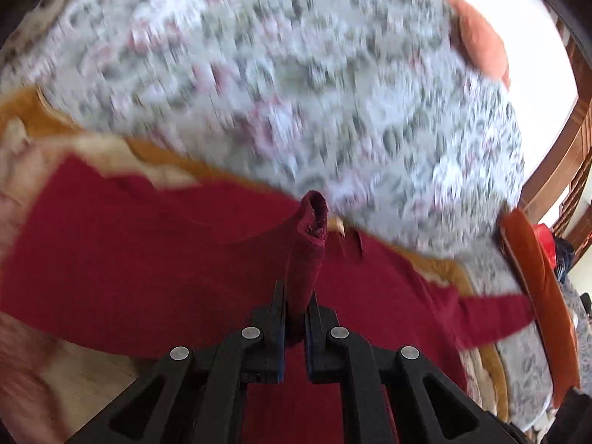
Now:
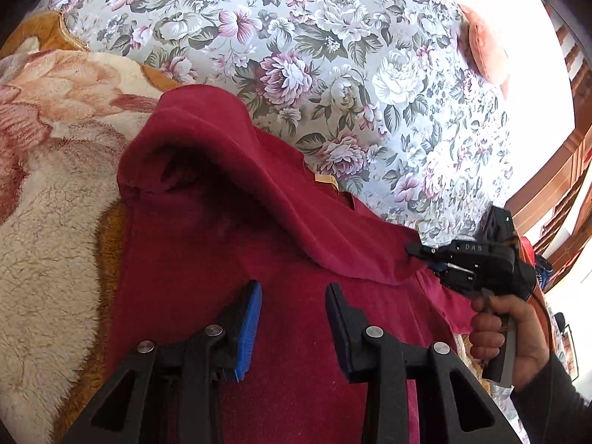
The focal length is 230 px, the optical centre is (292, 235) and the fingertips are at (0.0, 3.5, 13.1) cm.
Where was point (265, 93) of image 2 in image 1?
[257, 150]
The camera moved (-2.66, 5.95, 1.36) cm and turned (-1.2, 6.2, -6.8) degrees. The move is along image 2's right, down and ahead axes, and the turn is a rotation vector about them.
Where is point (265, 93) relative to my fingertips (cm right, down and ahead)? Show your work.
Same point in image 1: (257, 150)
Lens distortion: too large to triangulate
Depth ≈ 26.7 cm
Right of the camera ≈ -3.7 cm
Down from the camera ≈ -19.1 cm
Offset = (right, down, depth) - fingertips = (-3.7, -19.1, 26.7) - (0.0, 3.5, 13.1) = (-3.7, -22.6, 13.6) cm
If I closed now, would that point be between the fingertips? no
